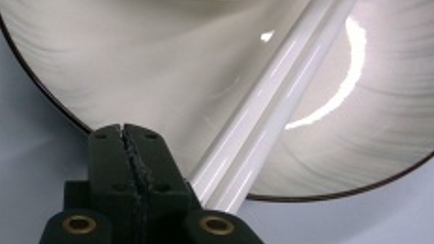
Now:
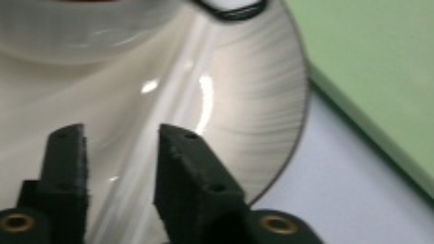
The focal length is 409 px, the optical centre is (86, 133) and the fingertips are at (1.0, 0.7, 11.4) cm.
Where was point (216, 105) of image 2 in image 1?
[367, 61]
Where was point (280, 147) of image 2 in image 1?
out of view
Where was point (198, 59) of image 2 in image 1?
[334, 12]
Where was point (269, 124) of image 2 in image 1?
[433, 86]
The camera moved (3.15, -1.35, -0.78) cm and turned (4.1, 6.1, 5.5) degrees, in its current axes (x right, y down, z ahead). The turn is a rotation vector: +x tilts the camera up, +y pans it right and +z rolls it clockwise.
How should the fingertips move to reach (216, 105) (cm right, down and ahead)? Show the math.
Same point in image 1: (367, 61)
Lens distortion: small
Without the rotation = (367, 61) rotated by (-4.1, -6.1, -5.5) degrees = (298, 72)
Shift in x = 298 - 216 = 82 px
Pixels from centre = 298 - 86 = 212 px
Depth = (focal length * move right - pixels from centre * move ahead) / shift = (409 * 3.15 - 212 * (-0.78)) / 82 = (1288.35 - (-165.36)) / 82 = 1453.71 / 82 = 17.7 cm
Right of the camera = (x - centre x) * depth / focal length = (216 - 86) * 17.7 / 409 = 5.6 cm
Down from the camera = (y - centre y) * depth / focal length = (105 - 133) * 17.7 / 409 = -1.2 cm
Offset = (right, down, depth) - fingertips = (5.6, -1.2, 17.7) - (1.0, 0.7, 11.4) = (4.6, -1.9, 6.3) cm
Would the fingertips close on that exact spot? no
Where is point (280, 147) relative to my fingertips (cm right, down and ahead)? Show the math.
Same point in image 1: out of view, so can't triangulate
Depth by eye ~ 15.3 cm
Right of the camera = (x - centre x) * depth / focal length = (280 - 86) * 15.3 / 409 = 7.3 cm
Down from the camera = (y - centre y) * depth / focal length = (147 - 133) * 15.3 / 409 = 0.5 cm
Offset = (right, down, depth) - fingertips = (7.3, 0.5, 15.3) - (1.0, 0.7, 11.4) = (6.3, -0.2, 3.9) cm
Would the fingertips close on that exact spot? no
